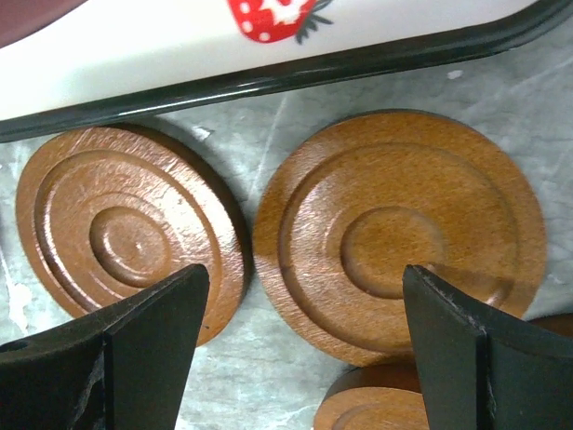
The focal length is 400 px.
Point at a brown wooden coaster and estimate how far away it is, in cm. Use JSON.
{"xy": [130, 214], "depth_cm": 17.6}
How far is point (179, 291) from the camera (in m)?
0.122
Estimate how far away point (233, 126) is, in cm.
15.8
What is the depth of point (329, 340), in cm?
17.5
